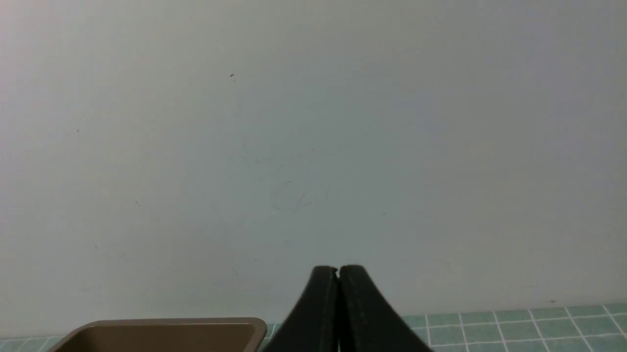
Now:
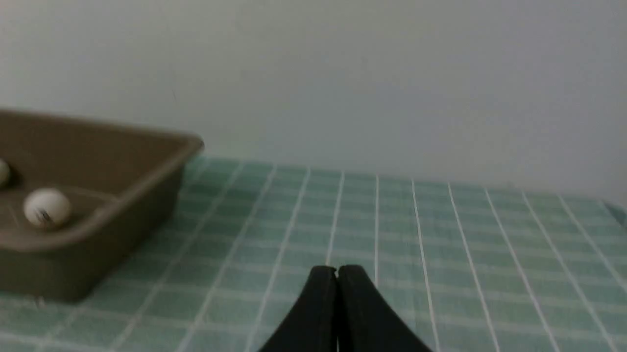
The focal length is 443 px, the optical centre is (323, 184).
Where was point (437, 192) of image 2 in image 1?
[484, 324]
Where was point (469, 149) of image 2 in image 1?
[501, 278]
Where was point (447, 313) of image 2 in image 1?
out of view
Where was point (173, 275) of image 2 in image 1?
out of view
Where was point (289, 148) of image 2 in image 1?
hidden
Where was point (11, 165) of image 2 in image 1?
out of view
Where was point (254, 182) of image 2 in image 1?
hidden
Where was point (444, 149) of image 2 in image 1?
[478, 283]
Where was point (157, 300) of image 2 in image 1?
out of view
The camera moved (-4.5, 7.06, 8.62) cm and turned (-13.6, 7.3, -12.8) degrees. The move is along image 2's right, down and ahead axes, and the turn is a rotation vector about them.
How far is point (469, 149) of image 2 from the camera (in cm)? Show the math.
Same point in image 1: (501, 278)
Lens distortion: small
Corrected for the turn = (501, 278) rotated by (13.6, -7.3, 12.8) degrees = (422, 199)
Shift in y = 199 - 149 = 50 px
Pixels from centre = 199 - 184 = 15 px
Depth = (focal length · move down - pixels from centre · move ahead) / shift = (443 · 7.06 - 15 · 8.62) / 50 = (3127.58 - 129.3) / 50 = 2998.28 / 50 = 60.0 cm
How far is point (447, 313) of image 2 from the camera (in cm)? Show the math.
Same point in image 1: out of view, so can't triangulate
Depth ≈ 42.9 cm
